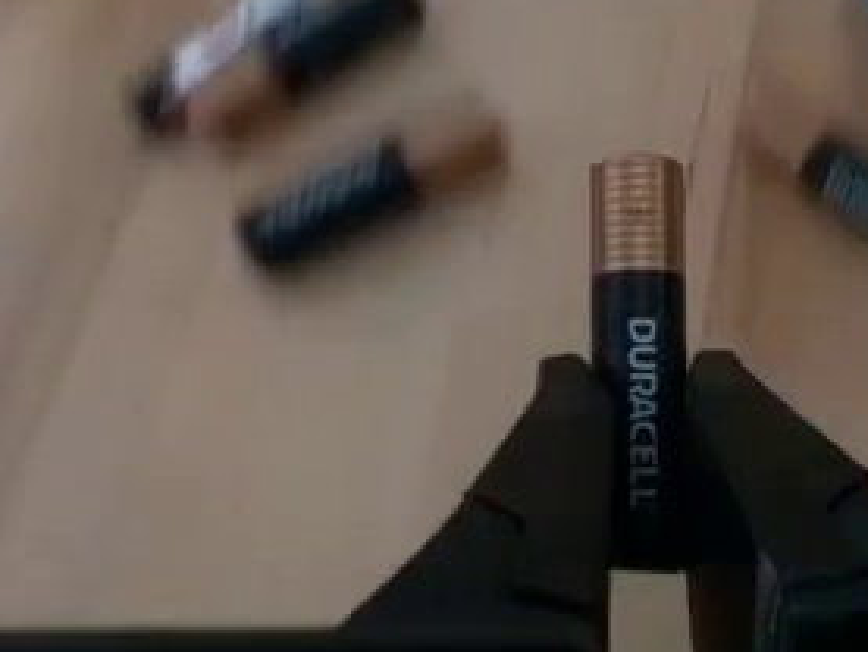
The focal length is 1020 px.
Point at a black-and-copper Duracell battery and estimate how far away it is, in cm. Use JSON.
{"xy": [637, 180], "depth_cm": 10.4}
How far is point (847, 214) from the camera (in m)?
0.164
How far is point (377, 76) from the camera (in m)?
0.197
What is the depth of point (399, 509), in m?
0.156
